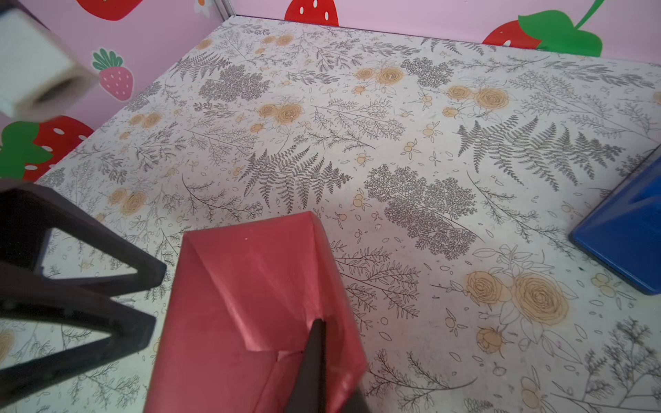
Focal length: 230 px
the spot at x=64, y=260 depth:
0.318m
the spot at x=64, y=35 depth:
0.434m
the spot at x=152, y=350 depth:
0.237m
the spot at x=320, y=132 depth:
0.343m
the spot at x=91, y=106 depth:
0.496m
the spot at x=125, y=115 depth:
0.472m
